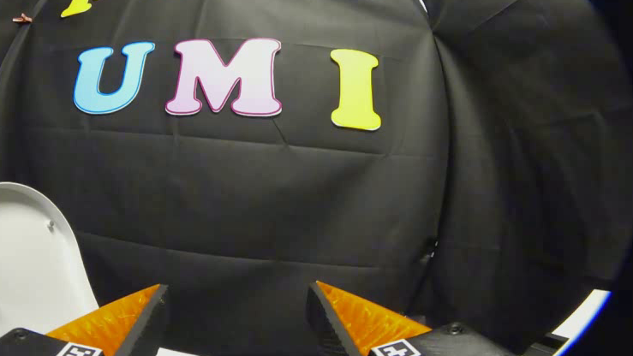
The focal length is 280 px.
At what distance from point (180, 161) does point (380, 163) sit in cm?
58.6

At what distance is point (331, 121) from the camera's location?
0.810 meters

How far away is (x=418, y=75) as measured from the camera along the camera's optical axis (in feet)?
2.852

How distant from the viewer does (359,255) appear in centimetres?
78.6

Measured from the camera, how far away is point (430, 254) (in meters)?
0.846

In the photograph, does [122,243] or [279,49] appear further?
[279,49]

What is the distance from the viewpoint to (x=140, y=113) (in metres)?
0.734

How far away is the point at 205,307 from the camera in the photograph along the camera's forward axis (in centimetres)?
70.8

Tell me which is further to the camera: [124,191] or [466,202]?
[466,202]

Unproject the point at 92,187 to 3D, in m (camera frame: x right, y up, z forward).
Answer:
(-0.705, -0.043, 0.687)

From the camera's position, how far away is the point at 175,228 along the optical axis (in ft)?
2.348

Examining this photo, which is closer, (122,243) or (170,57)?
(122,243)

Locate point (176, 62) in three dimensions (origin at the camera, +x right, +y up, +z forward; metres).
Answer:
(-0.440, 0.443, 0.768)

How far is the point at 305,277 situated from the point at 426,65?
34.76 inches

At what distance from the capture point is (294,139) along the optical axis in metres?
0.788

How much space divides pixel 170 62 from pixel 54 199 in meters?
0.703

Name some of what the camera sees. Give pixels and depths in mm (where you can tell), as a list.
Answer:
- toilet lid [29,263]
- black cloth wall [244,211]: 748 mm

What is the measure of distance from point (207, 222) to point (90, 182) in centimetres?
43.5
